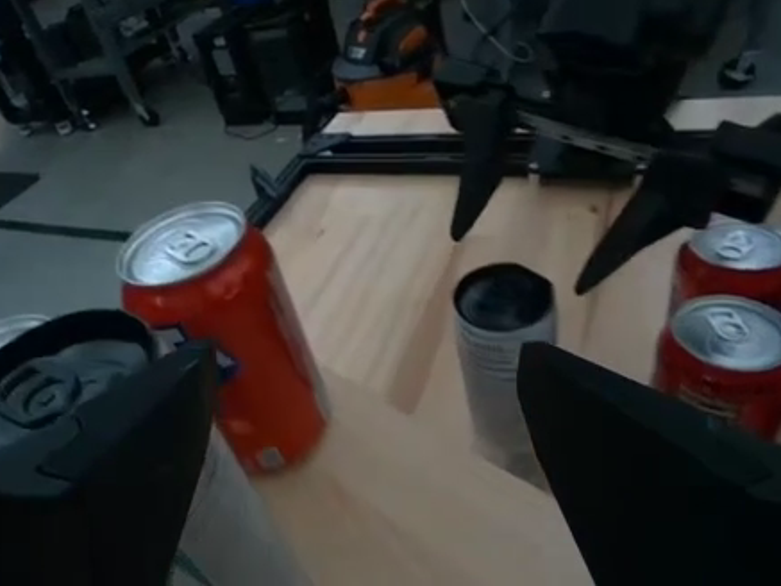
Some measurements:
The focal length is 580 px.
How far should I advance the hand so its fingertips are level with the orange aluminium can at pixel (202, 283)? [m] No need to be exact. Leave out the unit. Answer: 0.11
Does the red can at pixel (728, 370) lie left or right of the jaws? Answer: right
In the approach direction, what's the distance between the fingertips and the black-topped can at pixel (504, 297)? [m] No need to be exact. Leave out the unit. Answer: 0.20
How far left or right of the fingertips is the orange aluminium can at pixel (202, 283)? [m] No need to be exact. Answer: left 0.05
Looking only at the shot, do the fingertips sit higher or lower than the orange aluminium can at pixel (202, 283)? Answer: lower
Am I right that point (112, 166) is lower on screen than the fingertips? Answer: no
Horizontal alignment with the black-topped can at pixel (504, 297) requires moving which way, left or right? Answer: right
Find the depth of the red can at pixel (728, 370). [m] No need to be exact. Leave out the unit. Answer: 0.29
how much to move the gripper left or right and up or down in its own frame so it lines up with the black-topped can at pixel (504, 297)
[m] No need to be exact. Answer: right 0.09, down 0.07
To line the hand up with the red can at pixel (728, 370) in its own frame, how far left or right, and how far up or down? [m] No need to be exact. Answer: right 0.20, down 0.09
